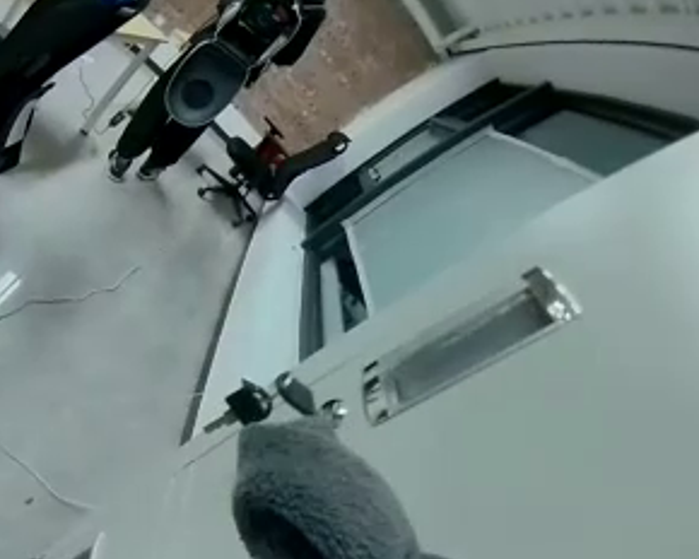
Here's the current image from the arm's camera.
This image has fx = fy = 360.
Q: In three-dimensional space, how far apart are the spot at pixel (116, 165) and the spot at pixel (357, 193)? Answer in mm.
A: ~1939 millimeters
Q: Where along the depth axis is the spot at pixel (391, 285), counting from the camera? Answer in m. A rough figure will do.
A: ~1.91 meters
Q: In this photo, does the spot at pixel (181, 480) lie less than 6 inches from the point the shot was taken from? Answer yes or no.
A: No
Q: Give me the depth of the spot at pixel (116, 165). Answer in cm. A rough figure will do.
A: ~213 centimeters
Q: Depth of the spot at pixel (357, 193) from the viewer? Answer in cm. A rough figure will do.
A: ~339 centimeters
